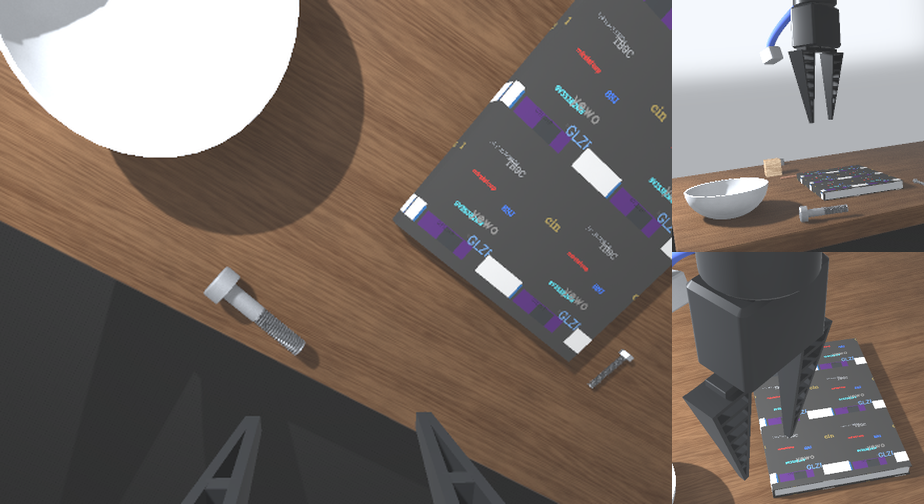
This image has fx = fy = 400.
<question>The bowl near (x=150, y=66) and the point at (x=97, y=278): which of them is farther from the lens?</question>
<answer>point at (x=97, y=278)</answer>
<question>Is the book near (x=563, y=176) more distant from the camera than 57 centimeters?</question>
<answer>No.</answer>
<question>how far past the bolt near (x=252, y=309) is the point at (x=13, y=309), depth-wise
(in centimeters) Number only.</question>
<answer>81.7</answer>
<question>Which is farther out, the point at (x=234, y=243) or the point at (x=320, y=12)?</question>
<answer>point at (x=234, y=243)</answer>
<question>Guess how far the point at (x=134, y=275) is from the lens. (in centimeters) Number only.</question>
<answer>26.2</answer>
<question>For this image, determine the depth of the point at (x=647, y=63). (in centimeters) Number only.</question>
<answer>21.7</answer>
